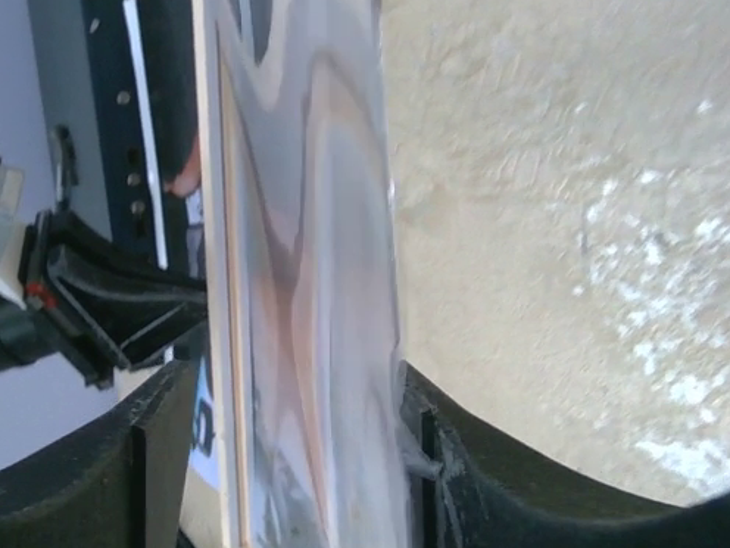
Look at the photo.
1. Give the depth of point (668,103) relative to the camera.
17.6 centimetres.
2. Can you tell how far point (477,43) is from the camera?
22.6 centimetres.
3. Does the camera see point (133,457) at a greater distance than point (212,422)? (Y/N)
N.
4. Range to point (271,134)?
34.4 centimetres.
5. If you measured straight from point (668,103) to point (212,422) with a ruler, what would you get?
41.5 centimetres.
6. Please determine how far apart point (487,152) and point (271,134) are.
15.1 centimetres.
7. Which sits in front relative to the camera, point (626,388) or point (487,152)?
Point (626,388).
